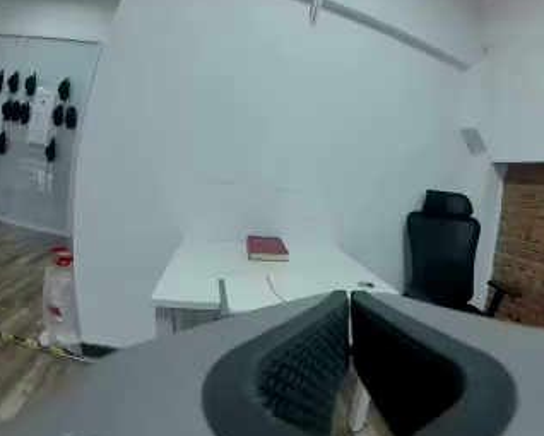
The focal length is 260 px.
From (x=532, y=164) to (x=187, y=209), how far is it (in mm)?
2136

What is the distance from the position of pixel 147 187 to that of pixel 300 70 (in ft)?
3.087

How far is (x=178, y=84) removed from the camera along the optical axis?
1.137 metres

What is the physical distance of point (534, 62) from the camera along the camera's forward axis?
2.936ft

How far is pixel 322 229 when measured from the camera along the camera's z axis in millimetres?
1388

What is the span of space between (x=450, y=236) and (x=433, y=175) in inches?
16.68

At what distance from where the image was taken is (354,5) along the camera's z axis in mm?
1103

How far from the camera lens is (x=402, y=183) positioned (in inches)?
55.79

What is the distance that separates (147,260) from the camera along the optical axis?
1284 millimetres

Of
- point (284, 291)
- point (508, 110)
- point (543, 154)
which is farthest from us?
point (508, 110)

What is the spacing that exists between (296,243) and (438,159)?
1082 mm

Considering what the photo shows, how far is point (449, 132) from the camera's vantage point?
4.610 feet

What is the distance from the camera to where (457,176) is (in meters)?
1.485

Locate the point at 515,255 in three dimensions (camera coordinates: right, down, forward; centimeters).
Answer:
(162.1, 34.4, 128.5)

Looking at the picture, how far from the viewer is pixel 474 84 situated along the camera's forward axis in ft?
4.221

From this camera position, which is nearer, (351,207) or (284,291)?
(284,291)

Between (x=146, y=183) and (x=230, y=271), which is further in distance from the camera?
(x=146, y=183)

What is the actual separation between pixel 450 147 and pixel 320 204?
1030 millimetres

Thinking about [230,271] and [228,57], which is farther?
[228,57]

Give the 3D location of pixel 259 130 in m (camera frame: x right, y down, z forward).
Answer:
(-0.074, -0.421, 1.235)

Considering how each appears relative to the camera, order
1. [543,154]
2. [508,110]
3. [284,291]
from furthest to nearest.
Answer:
[508,110] > [543,154] > [284,291]

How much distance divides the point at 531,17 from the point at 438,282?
77.65 inches

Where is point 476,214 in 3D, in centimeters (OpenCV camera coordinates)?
(138.8, 2.8, 142.9)
